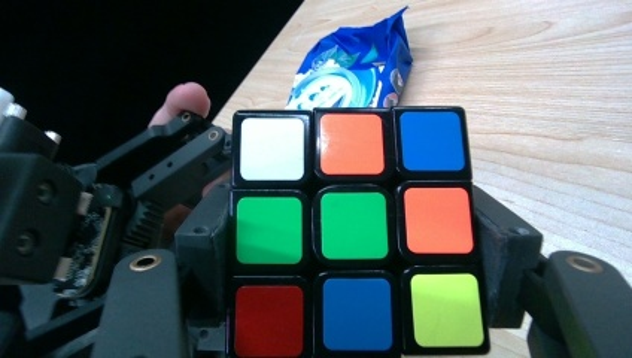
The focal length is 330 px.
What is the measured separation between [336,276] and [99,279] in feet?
0.332

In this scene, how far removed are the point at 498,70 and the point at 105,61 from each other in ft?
2.668

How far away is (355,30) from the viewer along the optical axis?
338 mm

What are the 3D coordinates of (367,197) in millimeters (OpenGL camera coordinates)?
(13, -5, -82)

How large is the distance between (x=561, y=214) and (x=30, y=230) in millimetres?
236

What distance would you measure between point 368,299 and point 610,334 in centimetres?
4.4

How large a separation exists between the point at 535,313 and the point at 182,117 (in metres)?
0.148

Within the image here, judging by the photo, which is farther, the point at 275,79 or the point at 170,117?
the point at 275,79

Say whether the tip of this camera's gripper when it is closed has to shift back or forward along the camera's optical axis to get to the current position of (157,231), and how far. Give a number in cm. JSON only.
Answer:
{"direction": "forward", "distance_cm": 3.4}

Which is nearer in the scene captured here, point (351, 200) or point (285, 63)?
point (351, 200)

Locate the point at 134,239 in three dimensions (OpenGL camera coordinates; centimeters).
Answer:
(-7.8, -2.6, -14.0)

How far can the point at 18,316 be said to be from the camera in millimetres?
123

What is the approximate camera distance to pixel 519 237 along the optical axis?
0.068 meters

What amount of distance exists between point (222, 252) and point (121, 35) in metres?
0.874

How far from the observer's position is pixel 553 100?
0.200 meters

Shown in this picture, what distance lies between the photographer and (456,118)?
3.36 inches

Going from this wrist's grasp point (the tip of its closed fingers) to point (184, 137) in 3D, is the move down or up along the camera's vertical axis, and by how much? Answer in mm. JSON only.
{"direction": "up", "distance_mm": 25}

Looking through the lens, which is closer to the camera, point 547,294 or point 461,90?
point 547,294

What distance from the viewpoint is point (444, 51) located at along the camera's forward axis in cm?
28.3

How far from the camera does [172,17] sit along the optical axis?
0.807 m

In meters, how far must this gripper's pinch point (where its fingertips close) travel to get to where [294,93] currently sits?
0.237

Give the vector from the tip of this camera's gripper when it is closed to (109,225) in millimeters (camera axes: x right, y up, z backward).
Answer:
(-94, -13, -21)

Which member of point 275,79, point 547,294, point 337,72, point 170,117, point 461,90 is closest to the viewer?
point 547,294

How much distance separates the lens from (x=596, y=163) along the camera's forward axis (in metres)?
0.168

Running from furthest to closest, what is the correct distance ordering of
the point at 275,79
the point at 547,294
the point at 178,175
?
the point at 275,79
the point at 178,175
the point at 547,294

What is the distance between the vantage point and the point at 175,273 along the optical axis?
6.2cm

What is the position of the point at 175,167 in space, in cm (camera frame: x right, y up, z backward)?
(-5.8, 0.5, -13.5)
